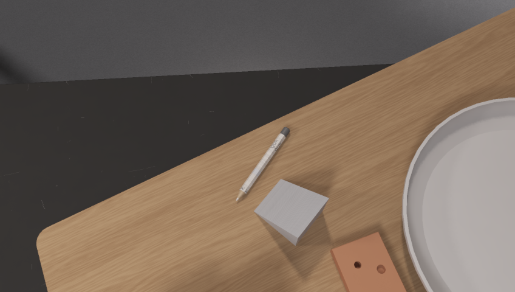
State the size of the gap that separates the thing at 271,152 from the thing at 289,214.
1.9 cm

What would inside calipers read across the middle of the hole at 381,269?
0.9 cm

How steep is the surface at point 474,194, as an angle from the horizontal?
0°

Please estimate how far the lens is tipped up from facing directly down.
22°

